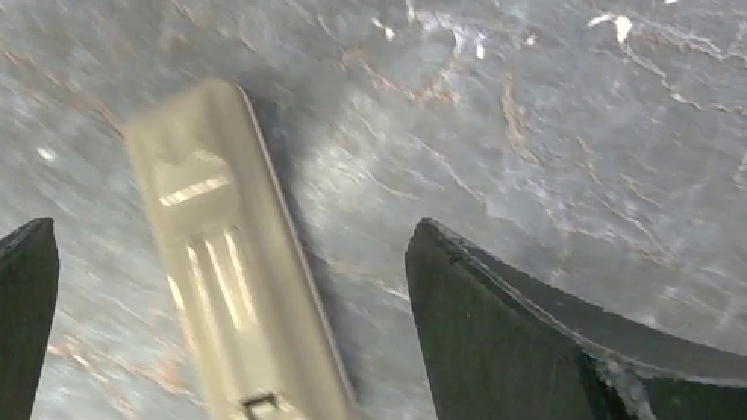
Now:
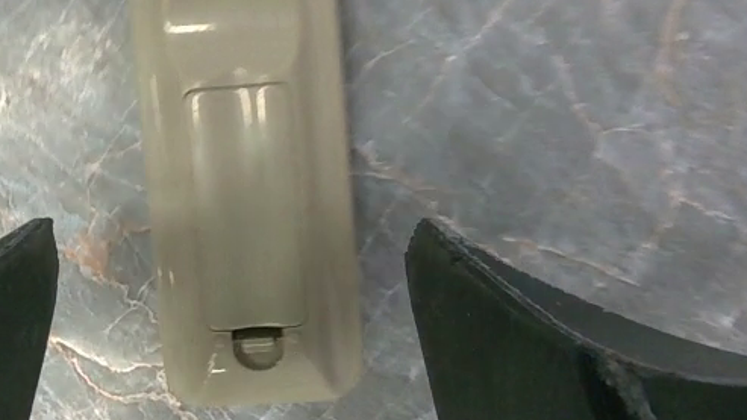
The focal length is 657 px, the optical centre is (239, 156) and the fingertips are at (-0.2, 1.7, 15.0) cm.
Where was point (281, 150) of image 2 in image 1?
[245, 266]
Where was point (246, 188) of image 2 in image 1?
[231, 296]
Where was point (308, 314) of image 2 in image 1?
[292, 379]
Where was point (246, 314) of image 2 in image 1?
[247, 385]
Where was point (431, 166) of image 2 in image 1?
[370, 254]
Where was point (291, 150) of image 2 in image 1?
[252, 264]
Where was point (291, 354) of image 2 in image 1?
[287, 411]
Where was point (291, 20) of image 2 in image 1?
[230, 180]
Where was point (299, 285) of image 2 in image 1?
[280, 358]
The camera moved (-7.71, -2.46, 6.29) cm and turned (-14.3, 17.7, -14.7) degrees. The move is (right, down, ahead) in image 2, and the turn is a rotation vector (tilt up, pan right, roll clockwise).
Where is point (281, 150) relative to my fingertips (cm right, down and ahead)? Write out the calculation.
Match in image 1: (245, 266)
Lens distortion: small
Corrected for the turn = (245, 266) rotated by (14.3, -17.7, 14.7) degrees = (30, 73)
Parallax in x = 30 - 281 = -251 px
Pixels from centre = 30 - 239 = -209 px
Depth = (focal length * move right - pixels from centre * move ahead) / parallax = (657 * (-7.71) - (-209) * 6.29) / (-251) = (-5065.47 - (-1314.61)) / (-251) = -3750.86 / (-251) = 14.9 cm
Right of the camera = (x - centre x) * depth / focal length = (281 - 239) * 14.9 / 657 = 1.0 cm
Down from the camera = (y - centre y) * depth / focal length = (150 - 156) * 14.9 / 657 = -0.1 cm
From the fingertips = (right, down, depth) - fingertips = (1.0, -0.1, 14.9) - (-0.2, 1.7, 15.0) = (1.2, -1.8, -0.1) cm
Is that point where the fingertips would close? maybe
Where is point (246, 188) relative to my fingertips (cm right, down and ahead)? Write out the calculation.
Match in image 1: (231, 296)
Lens distortion: small
Corrected for the turn = (231, 296) rotated by (14.3, -17.7, 14.7) degrees = (8, 100)
Parallax in x = 8 - 246 = -238 px
Pixels from centre = 8 - 239 = -231 px
Depth = (focal length * move right - pixels from centre * move ahead) / parallax = (657 * (-7.71) - (-231) * 6.29) / (-238) = (-5065.47 - (-1452.99)) / (-238) = -3612.48 / (-238) = 15.2 cm
Right of the camera = (x - centre x) * depth / focal length = (246 - 239) * 15.2 / 657 = 0.2 cm
Down from the camera = (y - centre y) * depth / focal length = (188 - 156) * 15.2 / 657 = 0.7 cm
From the fingertips = (right, down, depth) - fingertips = (0.2, 0.7, 15.2) - (-0.2, 1.7, 15.0) = (0.4, -1.0, 0.2) cm
Is that point where the fingertips would close? maybe
